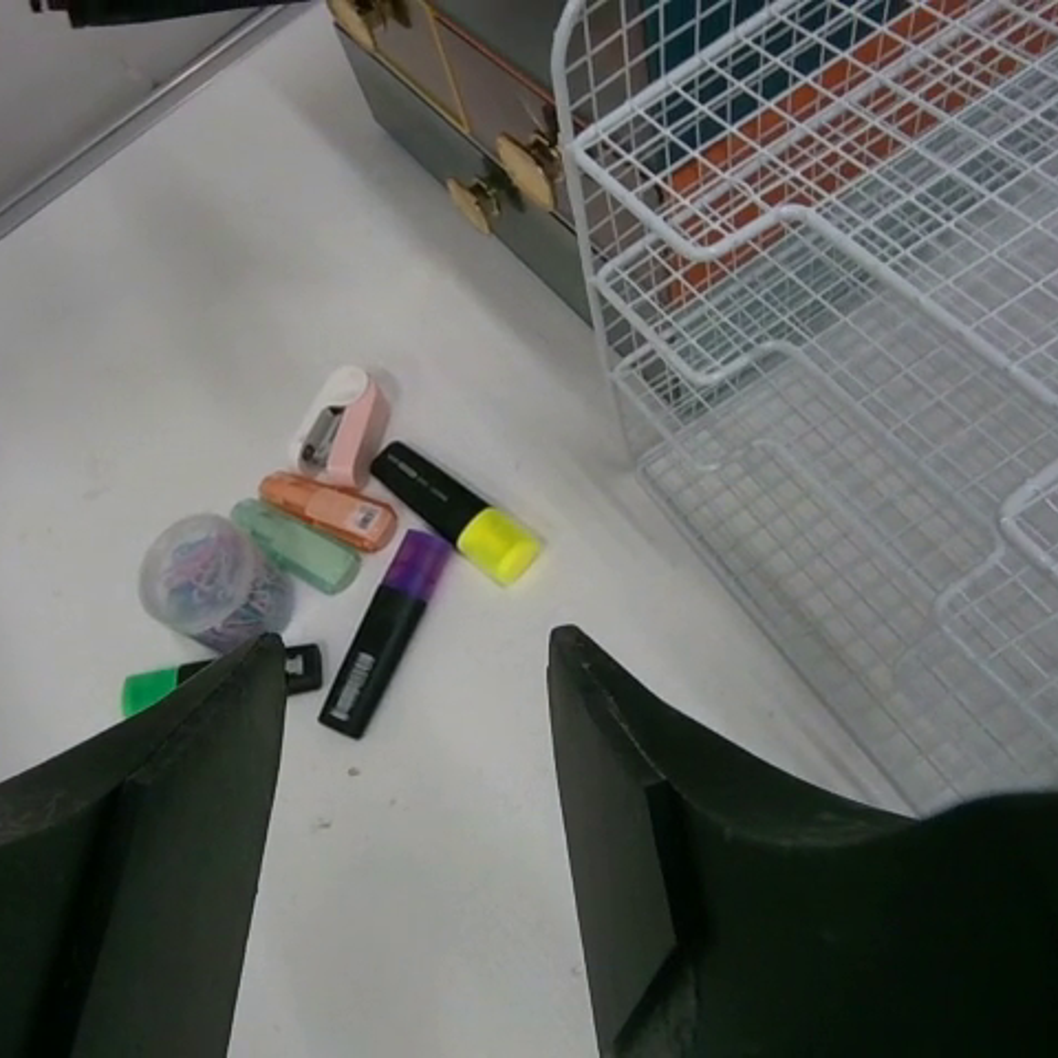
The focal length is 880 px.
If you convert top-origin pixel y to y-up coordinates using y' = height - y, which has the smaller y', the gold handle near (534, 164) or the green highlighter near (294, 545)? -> the green highlighter
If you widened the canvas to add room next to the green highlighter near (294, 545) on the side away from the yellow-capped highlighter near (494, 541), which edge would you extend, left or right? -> left
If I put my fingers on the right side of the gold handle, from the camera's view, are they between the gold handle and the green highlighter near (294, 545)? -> no
